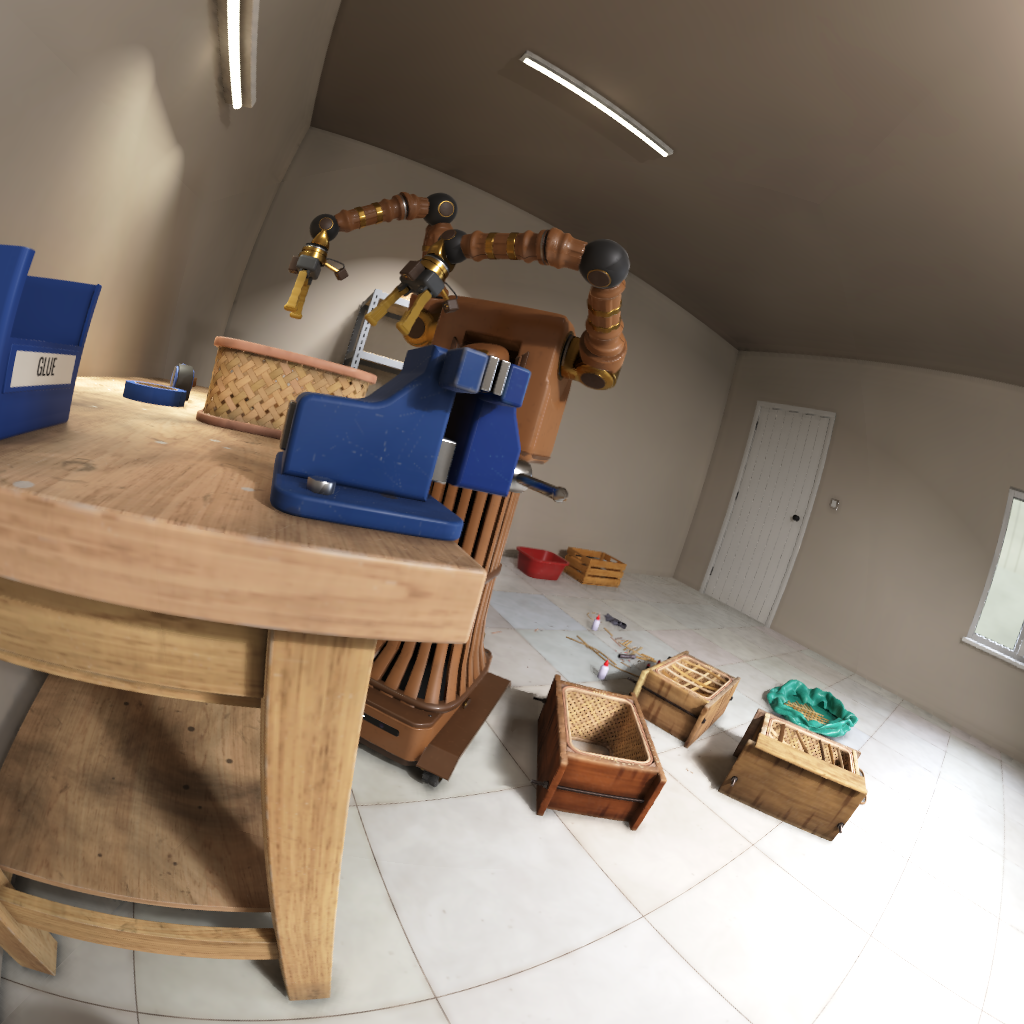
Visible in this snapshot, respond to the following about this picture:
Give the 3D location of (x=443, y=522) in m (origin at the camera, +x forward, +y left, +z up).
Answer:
(0.287, 0.044, -0.007)

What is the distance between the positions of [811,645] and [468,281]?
13.051 feet

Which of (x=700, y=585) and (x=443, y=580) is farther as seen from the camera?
(x=700, y=585)

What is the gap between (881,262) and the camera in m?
1.744

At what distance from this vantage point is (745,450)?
4.127 meters

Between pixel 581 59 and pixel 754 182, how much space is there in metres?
1.085

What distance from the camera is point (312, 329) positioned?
8.126 ft

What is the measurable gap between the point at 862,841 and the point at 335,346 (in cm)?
356.8

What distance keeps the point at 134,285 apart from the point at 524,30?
5.774ft

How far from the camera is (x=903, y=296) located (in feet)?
6.255

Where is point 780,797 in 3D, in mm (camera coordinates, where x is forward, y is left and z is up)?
(1087, -867, -922)

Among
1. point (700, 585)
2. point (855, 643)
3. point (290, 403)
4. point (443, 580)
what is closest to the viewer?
point (443, 580)

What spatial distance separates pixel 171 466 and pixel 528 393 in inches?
32.04

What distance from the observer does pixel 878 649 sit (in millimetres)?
2675

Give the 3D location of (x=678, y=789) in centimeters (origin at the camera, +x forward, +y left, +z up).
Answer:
(120.9, -53.5, -89.2)

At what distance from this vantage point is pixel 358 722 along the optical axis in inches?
11.16

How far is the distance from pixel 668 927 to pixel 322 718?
0.995 metres

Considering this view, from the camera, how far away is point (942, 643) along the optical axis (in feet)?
7.258

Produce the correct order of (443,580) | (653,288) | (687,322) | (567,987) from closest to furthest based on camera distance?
(443,580) → (567,987) → (653,288) → (687,322)

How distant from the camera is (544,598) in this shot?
2.838 m

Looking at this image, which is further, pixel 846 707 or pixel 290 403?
pixel 846 707

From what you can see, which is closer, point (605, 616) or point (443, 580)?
point (443, 580)

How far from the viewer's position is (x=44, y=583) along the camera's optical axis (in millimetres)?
138
